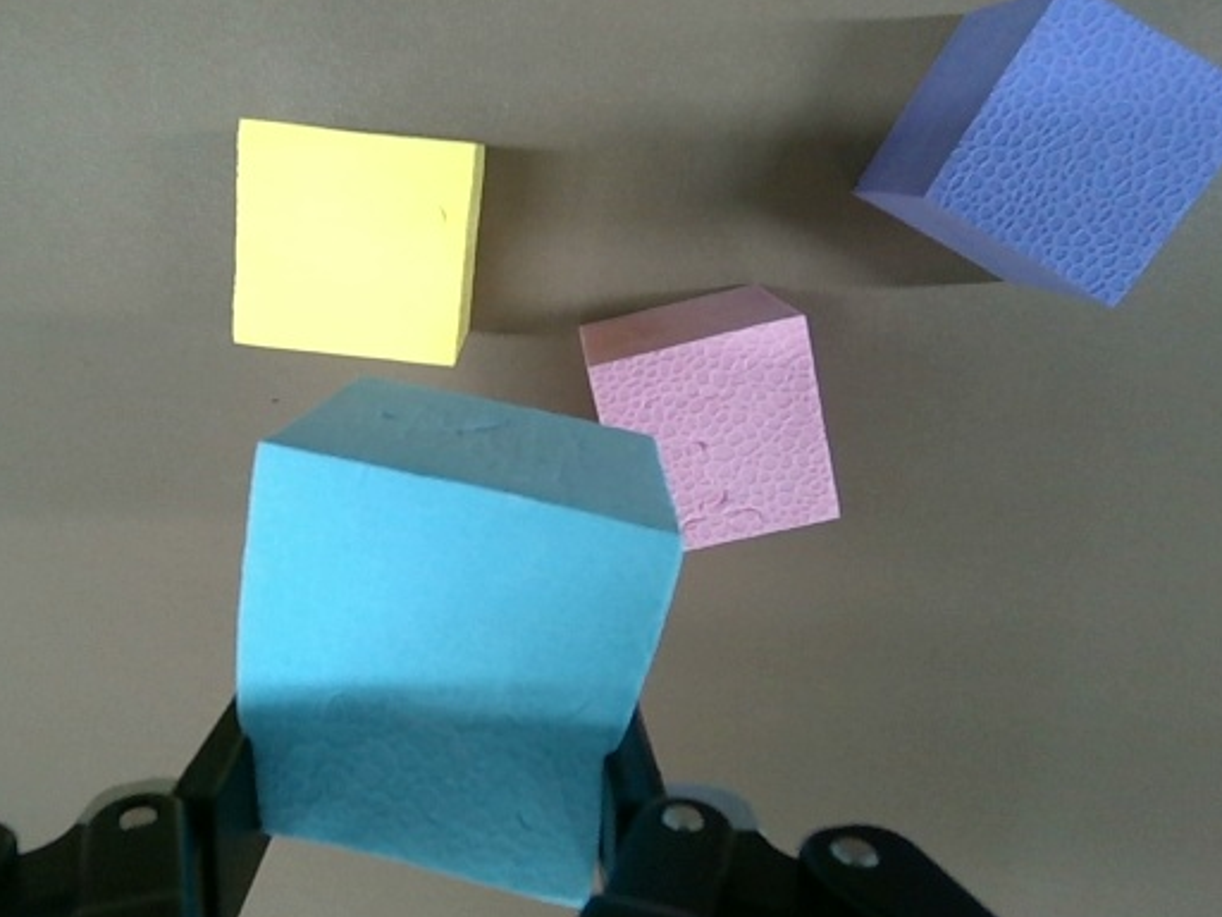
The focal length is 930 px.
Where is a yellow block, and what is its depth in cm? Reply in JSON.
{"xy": [354, 223], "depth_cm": 24.3}
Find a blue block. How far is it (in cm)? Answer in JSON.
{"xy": [1065, 132], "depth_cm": 23.0}
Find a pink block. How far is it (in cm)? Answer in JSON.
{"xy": [710, 373], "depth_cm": 24.8}
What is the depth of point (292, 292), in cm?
24.9
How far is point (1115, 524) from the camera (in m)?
0.319
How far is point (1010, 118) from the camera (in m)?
0.230
